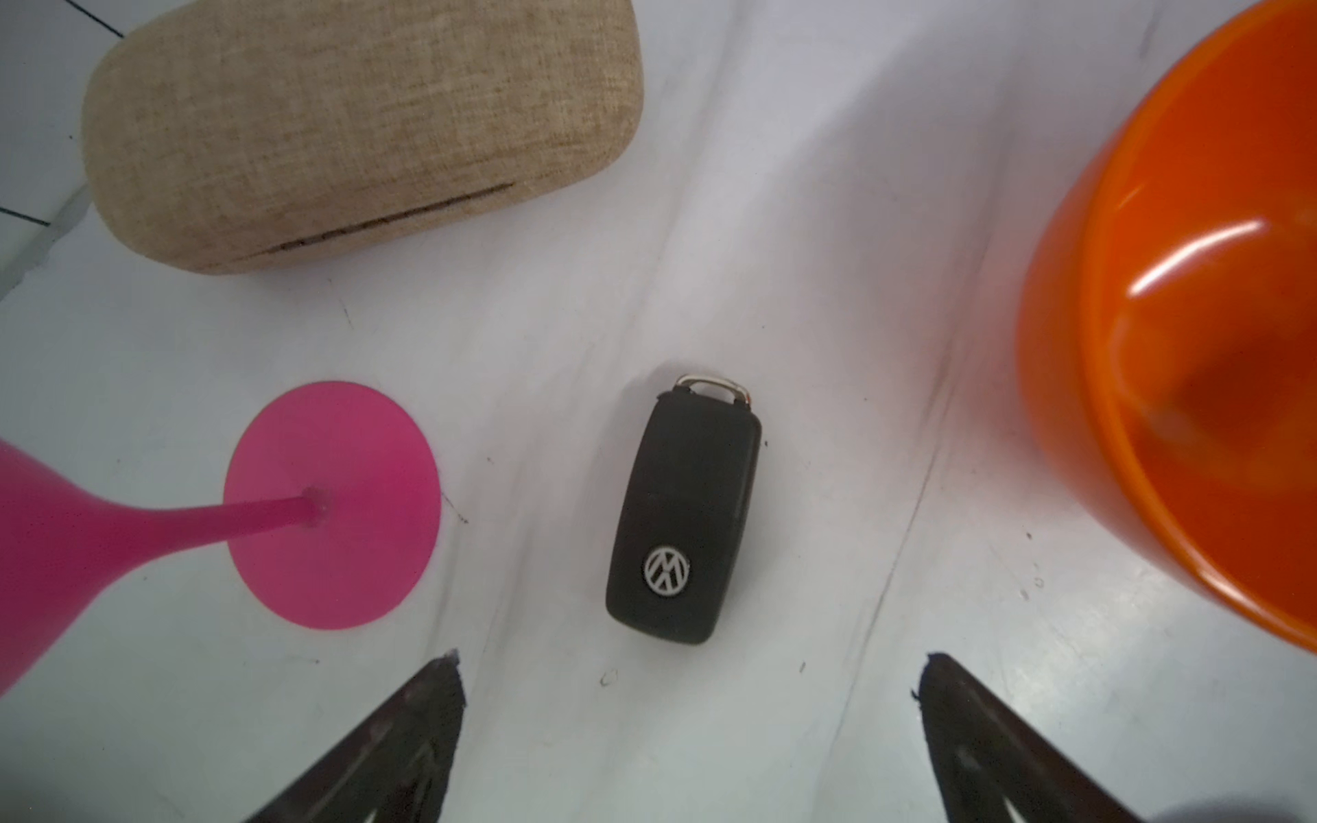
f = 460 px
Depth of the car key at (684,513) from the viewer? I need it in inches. That's 4.8 inches.
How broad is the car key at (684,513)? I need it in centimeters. I'd say 3.3 centimeters.
